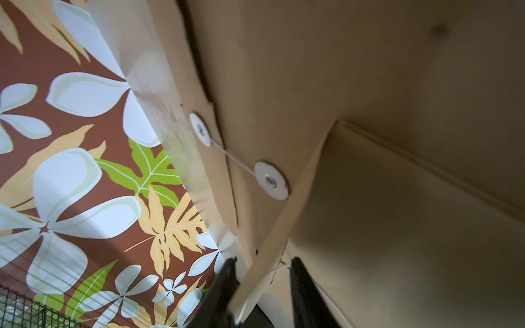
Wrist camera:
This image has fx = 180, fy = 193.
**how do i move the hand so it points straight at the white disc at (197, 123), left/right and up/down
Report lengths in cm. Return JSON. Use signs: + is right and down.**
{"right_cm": -4.6, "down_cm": -5.4}

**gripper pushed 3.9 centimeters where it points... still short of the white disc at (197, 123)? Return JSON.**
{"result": true}

